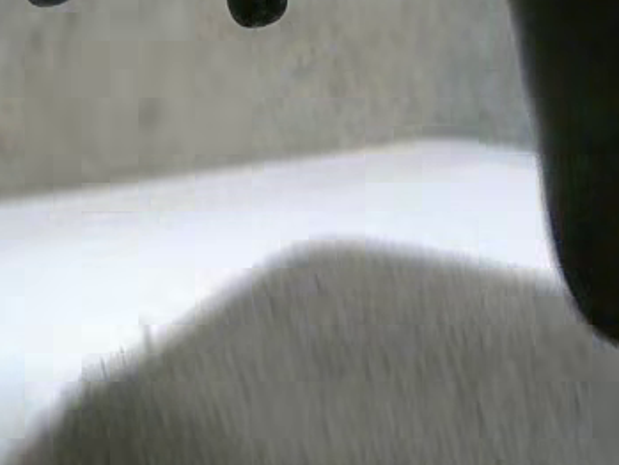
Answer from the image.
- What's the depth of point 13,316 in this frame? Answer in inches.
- Roughly 16.0 inches.
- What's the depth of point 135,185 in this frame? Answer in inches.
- Roughly 27.8 inches.
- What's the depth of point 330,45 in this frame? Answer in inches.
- Roughly 33.1 inches.
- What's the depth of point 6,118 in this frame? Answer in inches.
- Roughly 24.6 inches.
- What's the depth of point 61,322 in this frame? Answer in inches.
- Roughly 15.7 inches.
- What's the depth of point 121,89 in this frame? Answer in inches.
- Roughly 27.1 inches.
